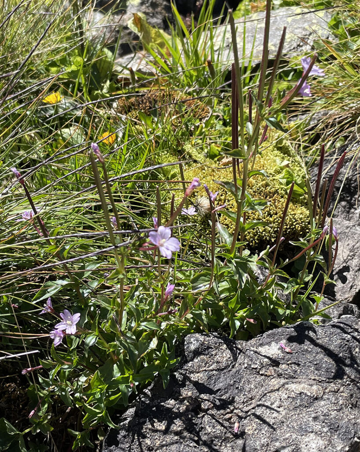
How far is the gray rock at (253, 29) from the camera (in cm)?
75.1
